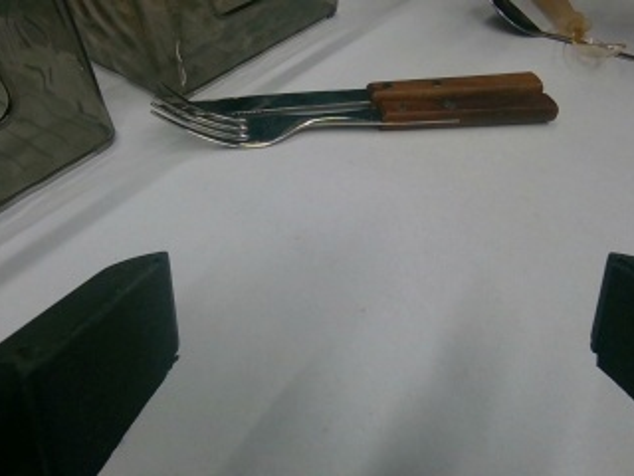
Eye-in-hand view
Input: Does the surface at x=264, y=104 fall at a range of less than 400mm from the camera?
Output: Yes.
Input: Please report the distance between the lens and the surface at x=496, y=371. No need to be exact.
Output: 140mm.
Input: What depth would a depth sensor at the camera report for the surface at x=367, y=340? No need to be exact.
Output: 146mm.
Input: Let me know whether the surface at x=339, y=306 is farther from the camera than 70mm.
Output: Yes.
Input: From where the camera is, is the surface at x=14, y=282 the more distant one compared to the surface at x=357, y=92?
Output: No.
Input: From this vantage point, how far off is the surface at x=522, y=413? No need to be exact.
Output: 132mm.
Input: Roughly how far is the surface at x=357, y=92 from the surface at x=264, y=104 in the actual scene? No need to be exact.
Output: 49mm.
